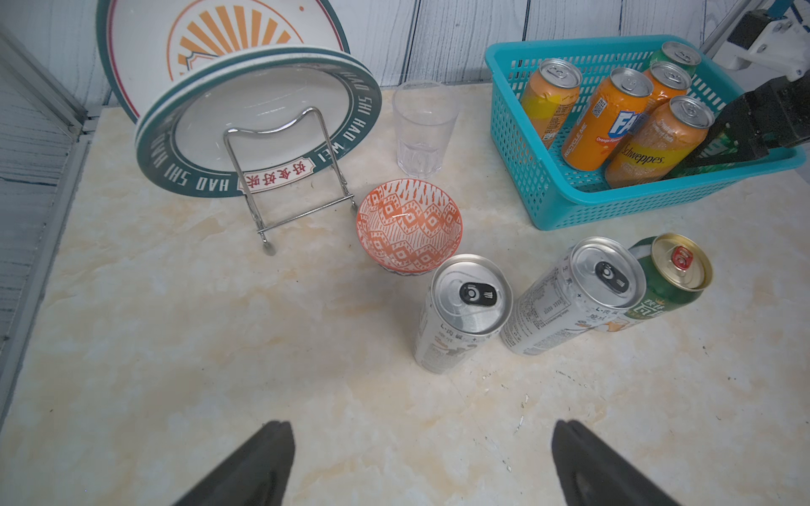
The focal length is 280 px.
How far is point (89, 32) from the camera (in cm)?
35.4
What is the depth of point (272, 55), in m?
0.164
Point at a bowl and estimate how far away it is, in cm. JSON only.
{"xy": [410, 224], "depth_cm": 35.4}
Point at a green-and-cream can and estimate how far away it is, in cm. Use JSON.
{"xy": [665, 284], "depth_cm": 23.8}
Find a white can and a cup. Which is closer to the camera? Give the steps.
White can: at (465, 307), depth ≈ 17.9 cm
Cup: at (423, 127), depth ≈ 32.5 cm
Depths: 17.9 < 32.5
Answer: white can
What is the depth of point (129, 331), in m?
0.283
